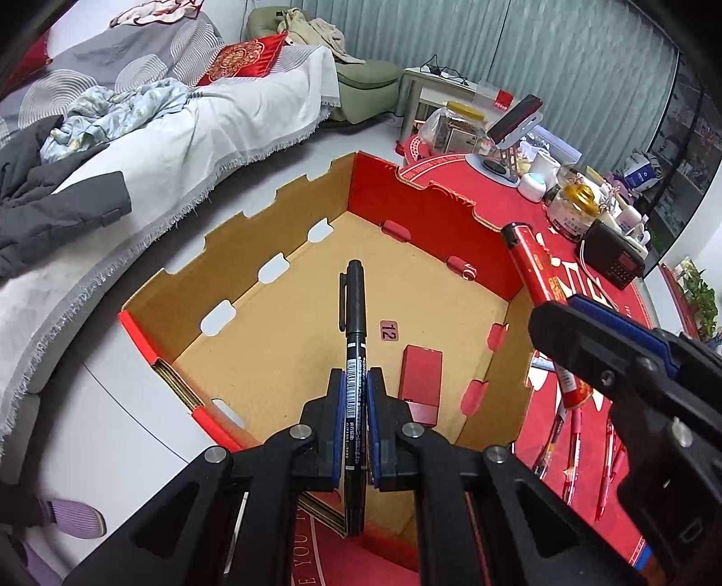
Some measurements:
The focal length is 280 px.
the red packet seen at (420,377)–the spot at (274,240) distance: 0.184m
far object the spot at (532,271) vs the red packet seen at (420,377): The red packet seen at (420,377)
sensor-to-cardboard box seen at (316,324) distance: 0.251m
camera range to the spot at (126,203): 0.427m
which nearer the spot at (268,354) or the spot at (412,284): The spot at (268,354)
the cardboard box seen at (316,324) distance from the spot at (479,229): 0.193m
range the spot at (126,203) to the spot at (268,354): 0.545m
